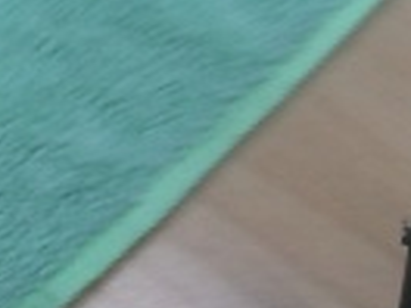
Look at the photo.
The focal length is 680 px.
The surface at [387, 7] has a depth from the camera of 0.166 metres.
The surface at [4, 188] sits 0.128 metres from the camera.
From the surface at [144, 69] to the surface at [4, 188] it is 0.041 metres.
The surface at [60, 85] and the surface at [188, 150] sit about 0.030 metres from each other.
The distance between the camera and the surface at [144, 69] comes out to 0.147 metres.
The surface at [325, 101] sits 0.150 metres from the camera.
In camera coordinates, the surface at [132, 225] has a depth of 0.128 metres.
